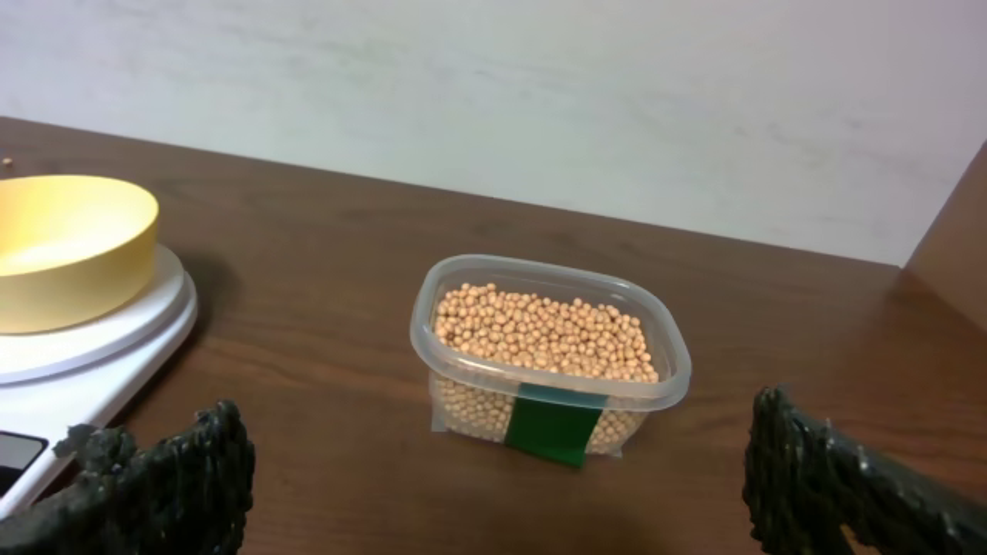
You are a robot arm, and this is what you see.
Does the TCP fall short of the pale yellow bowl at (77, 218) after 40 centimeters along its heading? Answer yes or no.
No.
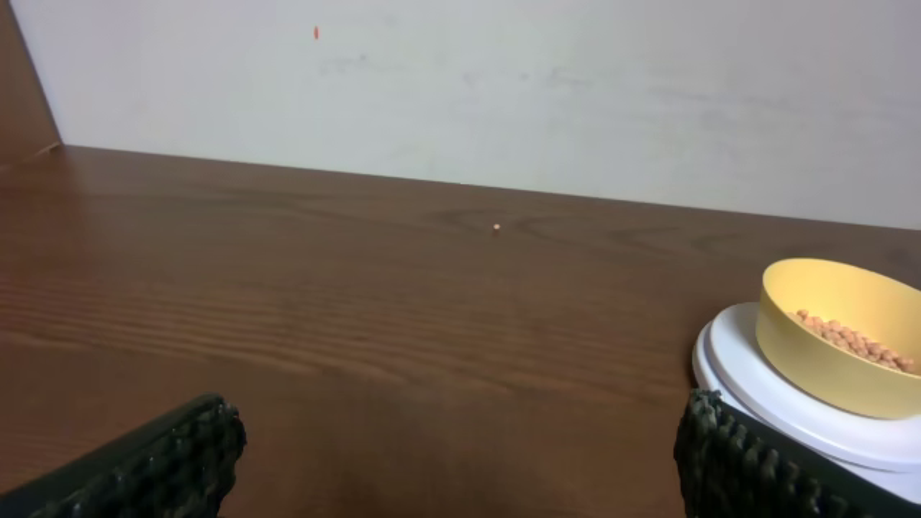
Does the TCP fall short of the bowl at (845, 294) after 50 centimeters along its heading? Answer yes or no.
No.
